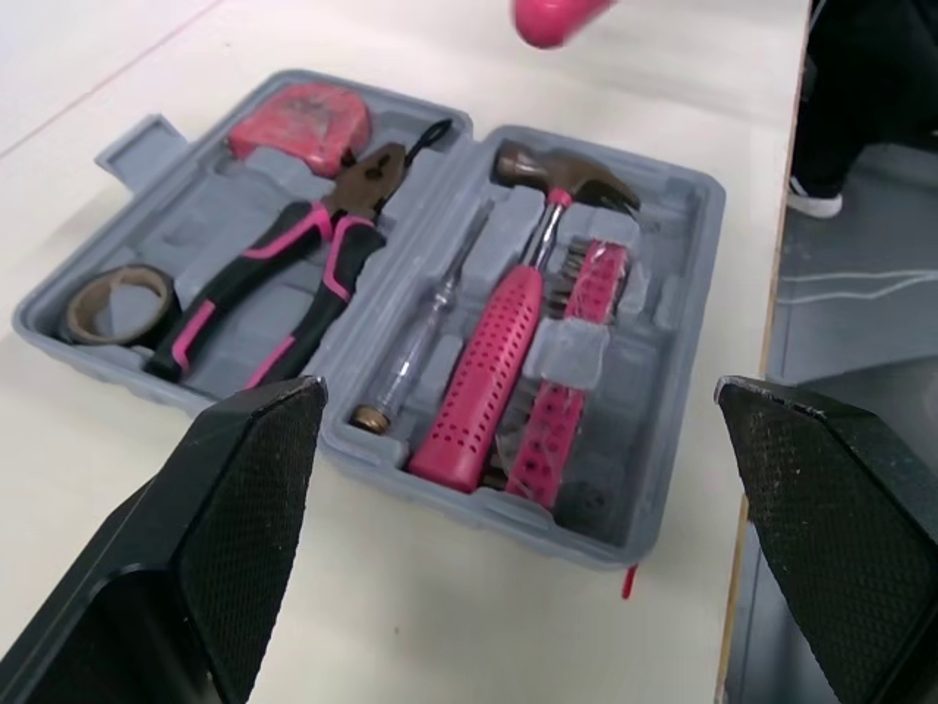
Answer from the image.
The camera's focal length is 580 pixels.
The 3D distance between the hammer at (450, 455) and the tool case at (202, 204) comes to 17.7 centimetres.
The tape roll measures 4.3 centimetres across.
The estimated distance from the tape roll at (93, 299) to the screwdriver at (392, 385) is 13.2 centimetres.
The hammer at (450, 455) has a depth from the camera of 19.7 centimetres.
